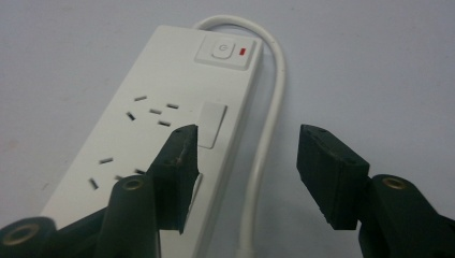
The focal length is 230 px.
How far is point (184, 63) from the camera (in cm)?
16.1
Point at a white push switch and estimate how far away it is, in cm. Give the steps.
Location: (210, 115)
Edges: (198, 121), (219, 128)
Size in the image = √((219 - 198)² + (128 - 121)²) = 22 px
Real size ≈ 1.4 cm
Depth = focal length × real size / size in the image = 230 × 1.4 / 22 = 14.6 cm
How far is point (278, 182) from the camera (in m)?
0.143
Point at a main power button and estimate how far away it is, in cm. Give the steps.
Location: (223, 47)
Edges: (214, 48), (233, 48)
Size in the image = 233 - 214 = 19 px
Real size ≈ 1.3 cm
Depth = focal length × real size / size in the image = 230 × 1.3 / 19 = 15.7 cm
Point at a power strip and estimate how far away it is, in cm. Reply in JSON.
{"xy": [185, 87], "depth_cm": 15.2}
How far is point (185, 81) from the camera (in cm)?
15.4
